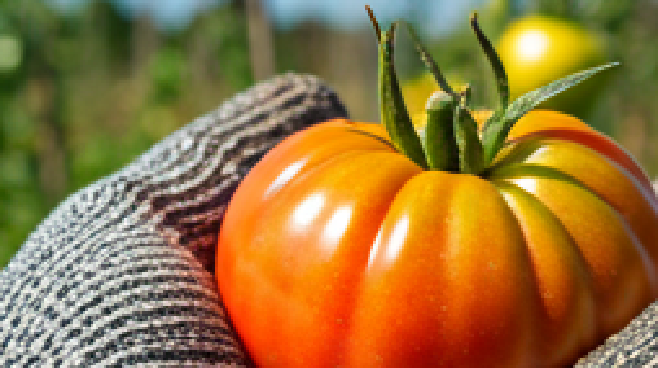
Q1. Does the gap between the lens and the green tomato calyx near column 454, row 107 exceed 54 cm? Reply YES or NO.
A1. NO

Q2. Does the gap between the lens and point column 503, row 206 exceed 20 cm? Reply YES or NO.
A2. YES

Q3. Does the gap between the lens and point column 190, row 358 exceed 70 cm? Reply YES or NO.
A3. NO

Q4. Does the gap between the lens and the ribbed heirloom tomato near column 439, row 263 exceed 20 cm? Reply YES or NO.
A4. YES

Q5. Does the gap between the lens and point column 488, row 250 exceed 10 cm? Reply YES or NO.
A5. YES

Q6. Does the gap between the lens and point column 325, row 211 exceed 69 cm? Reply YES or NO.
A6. NO

